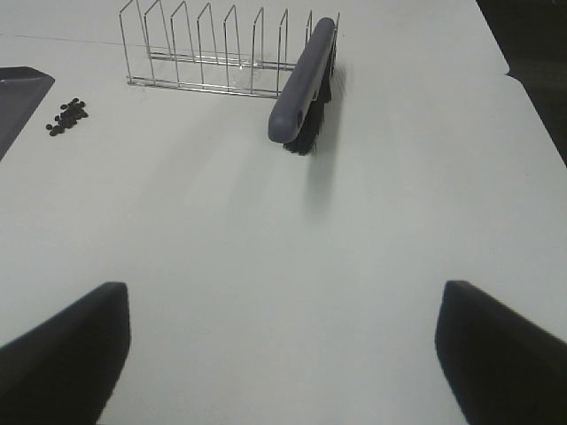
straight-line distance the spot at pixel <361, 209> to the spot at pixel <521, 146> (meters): 0.25
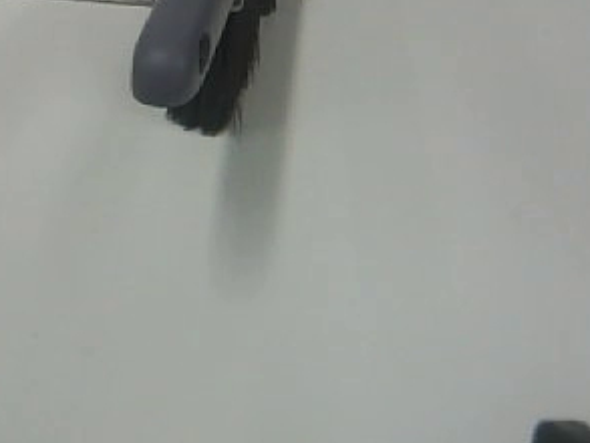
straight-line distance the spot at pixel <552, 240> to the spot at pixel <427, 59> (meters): 0.16
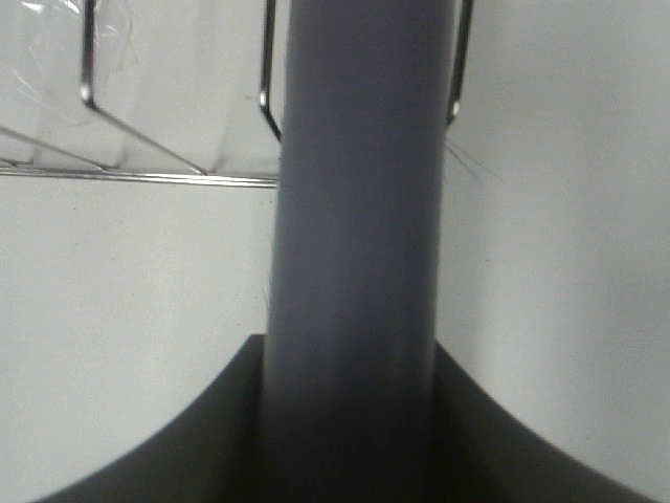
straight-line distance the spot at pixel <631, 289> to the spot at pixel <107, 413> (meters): 0.23
